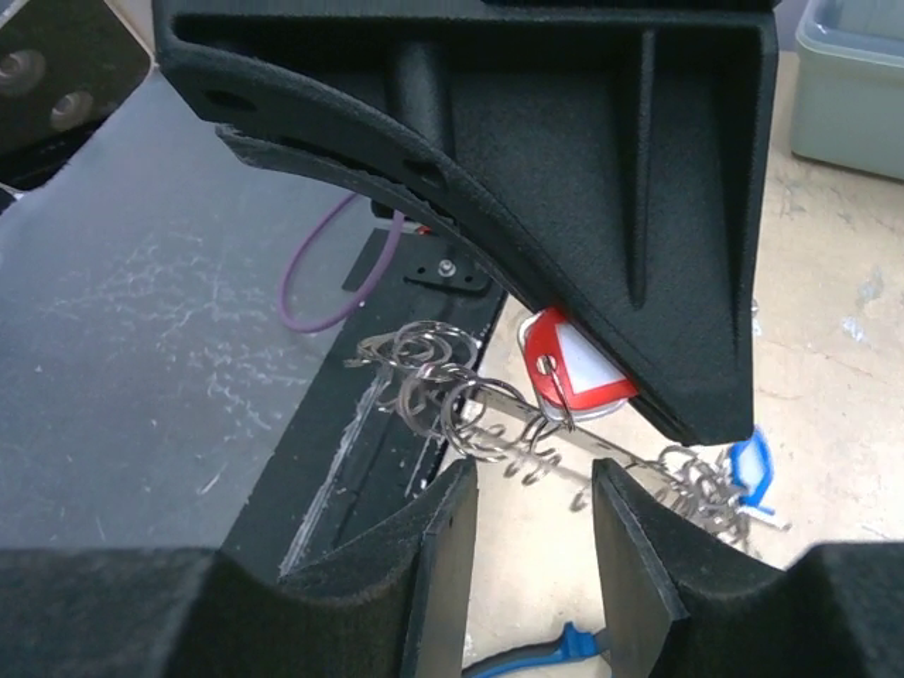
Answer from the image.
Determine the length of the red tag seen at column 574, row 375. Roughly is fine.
It measures roughly 2 cm.
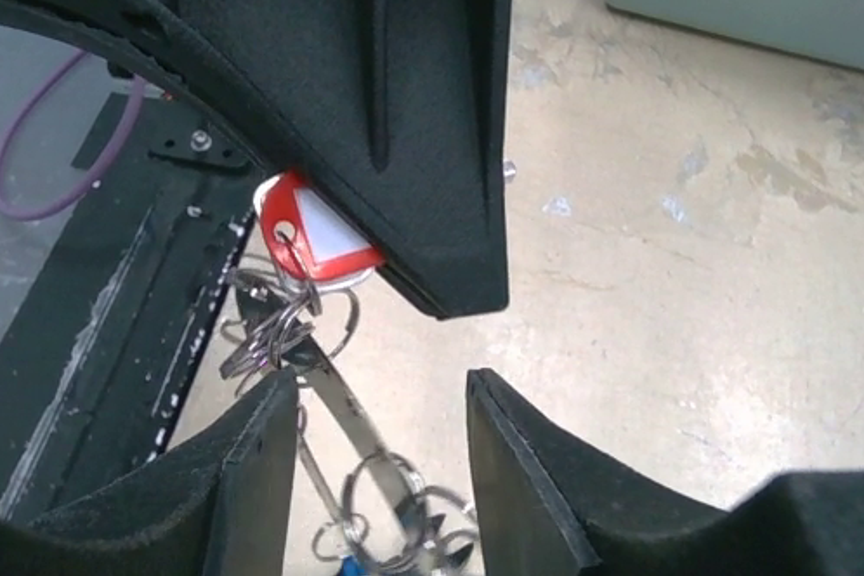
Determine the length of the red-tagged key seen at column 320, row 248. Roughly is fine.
It measures roughly 2 cm.
